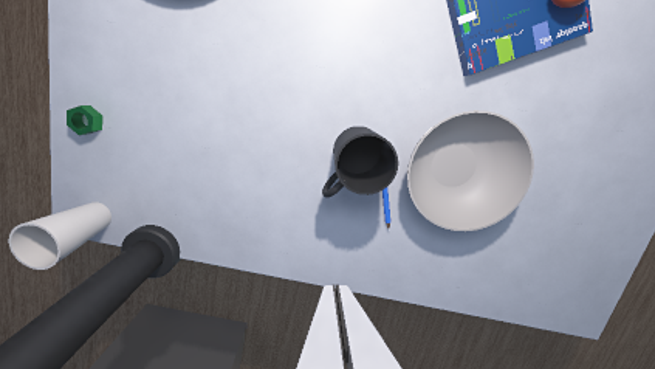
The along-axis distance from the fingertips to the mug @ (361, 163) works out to 0.321 m.
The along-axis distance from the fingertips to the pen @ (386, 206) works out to 0.315 m.
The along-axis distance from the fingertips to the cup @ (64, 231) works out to 0.252 m.
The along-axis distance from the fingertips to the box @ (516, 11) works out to 0.291 m.
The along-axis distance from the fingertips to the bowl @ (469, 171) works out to 0.314 m.
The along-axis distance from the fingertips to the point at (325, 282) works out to 0.331 m.
